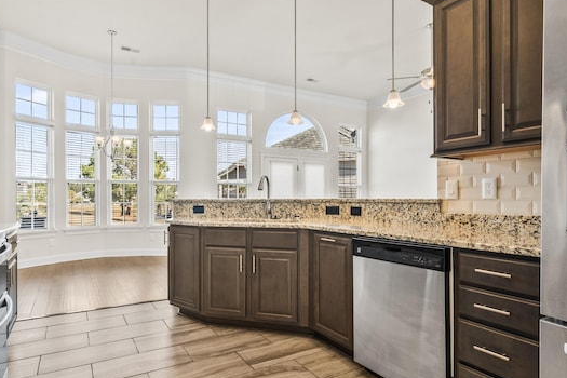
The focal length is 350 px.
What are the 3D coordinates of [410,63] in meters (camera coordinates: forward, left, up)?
(6.69, -2.29, 2.27)

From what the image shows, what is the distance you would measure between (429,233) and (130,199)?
18.9ft

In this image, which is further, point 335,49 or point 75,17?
point 335,49

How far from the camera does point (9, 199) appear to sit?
5.12 meters

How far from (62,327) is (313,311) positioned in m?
2.15

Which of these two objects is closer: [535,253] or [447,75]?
[535,253]

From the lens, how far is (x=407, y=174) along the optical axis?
820 centimetres

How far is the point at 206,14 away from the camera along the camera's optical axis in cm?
478

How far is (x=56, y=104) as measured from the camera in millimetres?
5819

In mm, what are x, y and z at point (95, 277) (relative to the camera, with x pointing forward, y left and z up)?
(4706, 2606, -1222)

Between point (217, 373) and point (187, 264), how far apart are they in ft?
3.90

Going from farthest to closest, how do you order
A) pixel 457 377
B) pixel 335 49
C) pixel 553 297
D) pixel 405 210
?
pixel 335 49
pixel 405 210
pixel 457 377
pixel 553 297

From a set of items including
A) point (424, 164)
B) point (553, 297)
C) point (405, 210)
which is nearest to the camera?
point (553, 297)

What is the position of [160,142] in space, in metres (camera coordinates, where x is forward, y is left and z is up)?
(6.69, 2.36, 0.89)

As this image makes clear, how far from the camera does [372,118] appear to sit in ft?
30.1

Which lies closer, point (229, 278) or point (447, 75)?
point (447, 75)

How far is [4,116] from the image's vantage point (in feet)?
16.8

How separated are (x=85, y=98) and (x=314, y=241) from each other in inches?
218

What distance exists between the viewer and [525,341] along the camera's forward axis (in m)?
1.53

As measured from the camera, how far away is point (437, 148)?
230 cm

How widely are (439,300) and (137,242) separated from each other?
19.1 ft

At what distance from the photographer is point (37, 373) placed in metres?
2.11

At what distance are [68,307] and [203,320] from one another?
148 centimetres
